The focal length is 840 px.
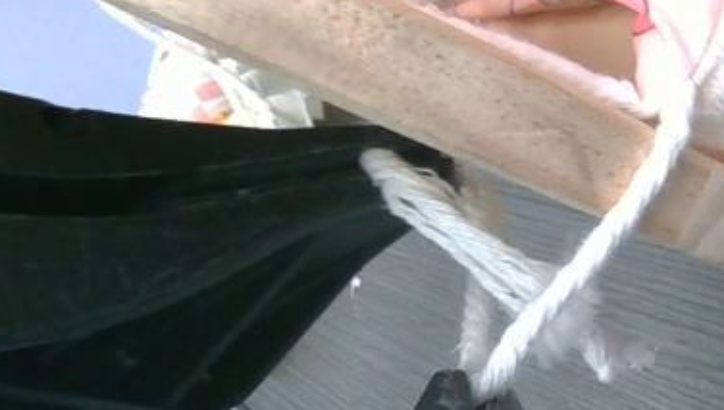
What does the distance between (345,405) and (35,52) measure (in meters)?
0.435

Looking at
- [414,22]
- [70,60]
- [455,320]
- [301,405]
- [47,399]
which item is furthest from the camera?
[70,60]

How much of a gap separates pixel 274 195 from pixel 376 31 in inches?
2.27

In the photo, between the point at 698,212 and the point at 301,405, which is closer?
the point at 698,212

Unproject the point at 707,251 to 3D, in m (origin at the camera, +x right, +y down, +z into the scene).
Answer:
(0.060, 0.008, 0.138)

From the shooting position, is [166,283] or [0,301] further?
[166,283]

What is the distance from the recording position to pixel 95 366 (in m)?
0.154

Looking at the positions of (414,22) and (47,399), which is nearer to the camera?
(414,22)

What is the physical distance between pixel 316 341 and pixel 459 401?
0.341m

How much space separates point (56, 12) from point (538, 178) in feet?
2.170

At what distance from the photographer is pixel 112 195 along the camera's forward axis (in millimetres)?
155

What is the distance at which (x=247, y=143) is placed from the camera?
17.1 cm

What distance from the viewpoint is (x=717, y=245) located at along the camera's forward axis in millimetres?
139

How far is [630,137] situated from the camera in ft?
0.412

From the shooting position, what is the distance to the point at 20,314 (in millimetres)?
126

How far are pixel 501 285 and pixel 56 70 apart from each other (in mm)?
646

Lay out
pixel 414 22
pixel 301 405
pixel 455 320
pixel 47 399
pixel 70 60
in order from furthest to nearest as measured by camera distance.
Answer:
pixel 70 60 > pixel 301 405 > pixel 455 320 > pixel 47 399 > pixel 414 22

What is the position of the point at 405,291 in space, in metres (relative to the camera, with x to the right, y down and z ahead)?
(0.022, 0.042, 0.405)

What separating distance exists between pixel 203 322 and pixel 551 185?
0.265 feet

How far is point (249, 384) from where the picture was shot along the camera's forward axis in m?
0.196

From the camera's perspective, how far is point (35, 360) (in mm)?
141

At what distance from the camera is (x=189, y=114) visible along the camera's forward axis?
495 mm

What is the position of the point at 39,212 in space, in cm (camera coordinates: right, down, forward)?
(-5.3, 0.2, 14.8)
